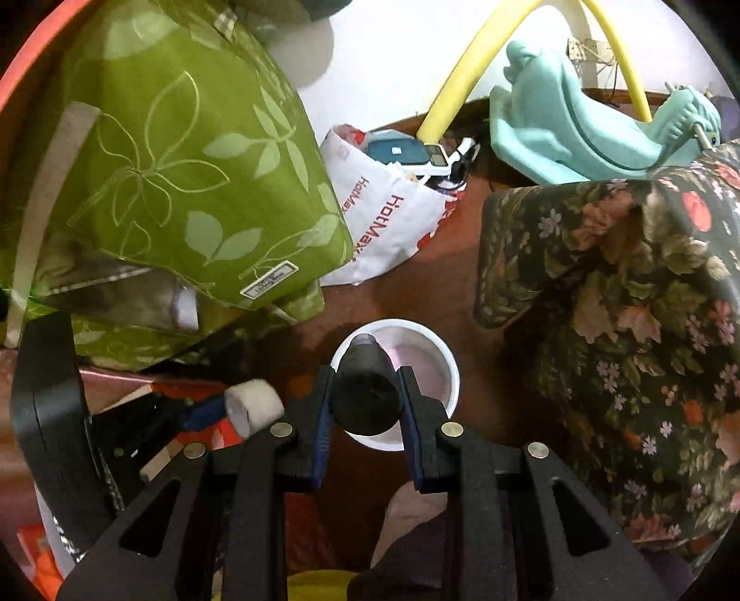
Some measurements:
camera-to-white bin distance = 0.377 m
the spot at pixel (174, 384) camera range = 0.420 m
